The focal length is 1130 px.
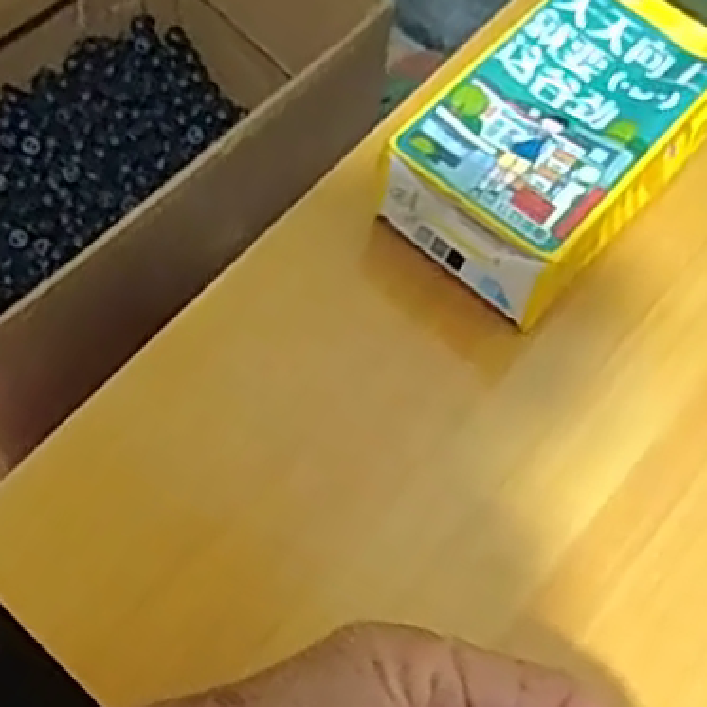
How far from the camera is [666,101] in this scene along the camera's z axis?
0.348m

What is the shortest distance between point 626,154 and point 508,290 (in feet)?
0.171

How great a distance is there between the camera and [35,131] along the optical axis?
3.002 feet

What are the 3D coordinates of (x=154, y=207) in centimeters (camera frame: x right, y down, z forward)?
(-11.5, -8.4, 63.8)

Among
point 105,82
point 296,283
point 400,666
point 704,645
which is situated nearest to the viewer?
point 400,666

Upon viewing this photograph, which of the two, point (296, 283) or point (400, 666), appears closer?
point (400, 666)

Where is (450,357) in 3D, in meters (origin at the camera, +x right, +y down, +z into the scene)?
(0.030, 0.001, 0.355)

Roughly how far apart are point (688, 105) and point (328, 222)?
0.116 metres

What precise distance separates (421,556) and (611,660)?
2.25 inches

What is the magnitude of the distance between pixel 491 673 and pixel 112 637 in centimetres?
11.0

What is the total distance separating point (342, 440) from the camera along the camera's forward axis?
1.105 ft

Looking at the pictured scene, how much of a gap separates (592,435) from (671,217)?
0.278ft

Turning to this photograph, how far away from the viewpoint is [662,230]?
37.8 centimetres

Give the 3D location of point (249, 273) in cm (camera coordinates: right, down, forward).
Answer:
(-3.3, -2.5, 35.6)

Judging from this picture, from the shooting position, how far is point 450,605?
0.320 metres

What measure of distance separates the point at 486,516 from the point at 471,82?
13.0 cm

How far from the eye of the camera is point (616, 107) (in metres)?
0.348

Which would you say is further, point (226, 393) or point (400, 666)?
point (226, 393)

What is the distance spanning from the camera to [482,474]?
0.337 meters

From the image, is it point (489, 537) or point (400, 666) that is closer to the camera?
point (400, 666)

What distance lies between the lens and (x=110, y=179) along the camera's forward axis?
907 mm

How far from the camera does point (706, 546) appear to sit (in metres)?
0.335

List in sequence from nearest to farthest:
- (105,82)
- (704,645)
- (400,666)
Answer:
(400,666), (704,645), (105,82)
